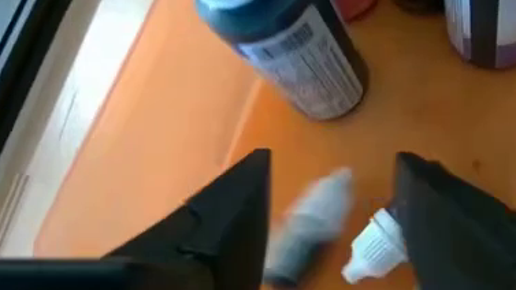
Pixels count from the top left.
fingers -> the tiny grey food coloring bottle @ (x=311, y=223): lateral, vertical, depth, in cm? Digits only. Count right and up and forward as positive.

-0.6, -3.9, 3.4

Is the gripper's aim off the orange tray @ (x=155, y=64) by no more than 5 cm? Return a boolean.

false

